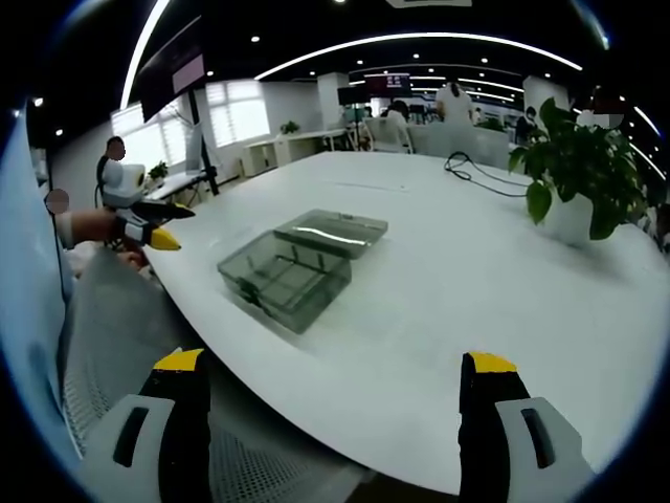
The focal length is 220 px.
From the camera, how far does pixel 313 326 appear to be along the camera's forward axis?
245 mm

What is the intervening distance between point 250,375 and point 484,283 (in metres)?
0.32

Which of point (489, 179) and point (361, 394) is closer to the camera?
point (361, 394)

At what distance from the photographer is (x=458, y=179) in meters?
0.64

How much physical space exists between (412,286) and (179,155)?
5.01 m

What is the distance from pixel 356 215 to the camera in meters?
0.47

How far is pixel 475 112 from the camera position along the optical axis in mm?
1563

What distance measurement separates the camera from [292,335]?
0.24 meters

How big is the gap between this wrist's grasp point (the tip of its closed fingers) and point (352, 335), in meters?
0.11

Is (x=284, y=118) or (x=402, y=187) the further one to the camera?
(x=284, y=118)

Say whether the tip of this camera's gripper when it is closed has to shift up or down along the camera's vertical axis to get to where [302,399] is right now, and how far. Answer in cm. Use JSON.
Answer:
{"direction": "down", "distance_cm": 7.1}

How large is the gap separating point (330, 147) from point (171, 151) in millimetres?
3307

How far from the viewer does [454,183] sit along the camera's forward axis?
1.996 feet

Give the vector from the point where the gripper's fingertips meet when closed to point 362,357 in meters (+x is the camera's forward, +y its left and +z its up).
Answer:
(0.080, -0.023, -0.040)

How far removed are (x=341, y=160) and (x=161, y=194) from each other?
862mm

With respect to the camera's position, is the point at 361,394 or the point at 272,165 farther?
the point at 272,165

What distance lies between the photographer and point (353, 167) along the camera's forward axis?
0.88 metres

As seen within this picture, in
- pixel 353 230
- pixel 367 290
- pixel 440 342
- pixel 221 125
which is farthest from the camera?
pixel 221 125

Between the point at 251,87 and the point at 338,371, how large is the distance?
6060 mm

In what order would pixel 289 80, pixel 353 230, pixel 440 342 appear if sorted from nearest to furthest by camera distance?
pixel 440 342
pixel 353 230
pixel 289 80

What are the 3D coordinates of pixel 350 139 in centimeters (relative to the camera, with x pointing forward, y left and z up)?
(369.5, -26.4, 215.1)

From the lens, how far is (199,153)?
740 mm

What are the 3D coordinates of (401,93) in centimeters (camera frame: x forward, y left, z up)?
(207.7, -79.8, 197.5)

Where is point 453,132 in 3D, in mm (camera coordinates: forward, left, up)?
(921, -626, 656)

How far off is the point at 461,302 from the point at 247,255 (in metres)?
0.31

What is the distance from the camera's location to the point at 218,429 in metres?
0.15

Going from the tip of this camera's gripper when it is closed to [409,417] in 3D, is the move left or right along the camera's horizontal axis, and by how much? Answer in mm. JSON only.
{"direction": "right", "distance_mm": 59}
